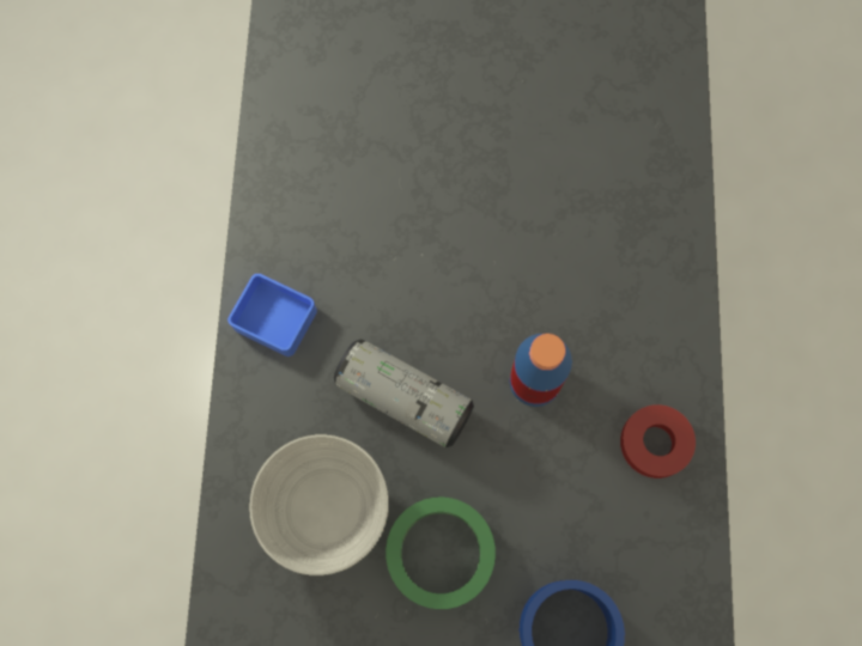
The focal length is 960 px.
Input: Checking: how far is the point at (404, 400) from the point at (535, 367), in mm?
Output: 136 mm
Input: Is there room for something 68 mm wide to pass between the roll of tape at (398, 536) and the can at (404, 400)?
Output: no
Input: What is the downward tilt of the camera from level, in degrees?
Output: 74°
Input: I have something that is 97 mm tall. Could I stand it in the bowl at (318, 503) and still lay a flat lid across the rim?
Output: no
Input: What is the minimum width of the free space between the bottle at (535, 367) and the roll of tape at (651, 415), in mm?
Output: 72 mm
